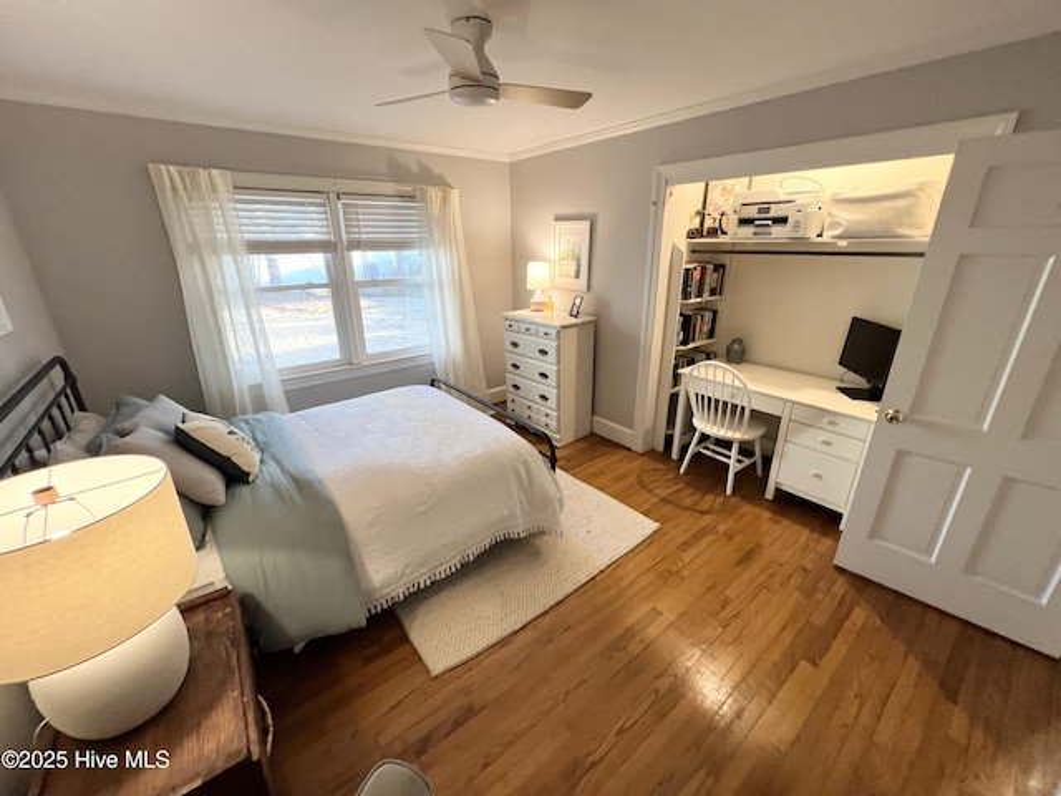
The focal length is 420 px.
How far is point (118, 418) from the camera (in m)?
1.715
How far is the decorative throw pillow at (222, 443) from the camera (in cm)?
168.5
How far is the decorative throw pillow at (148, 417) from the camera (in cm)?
175.5
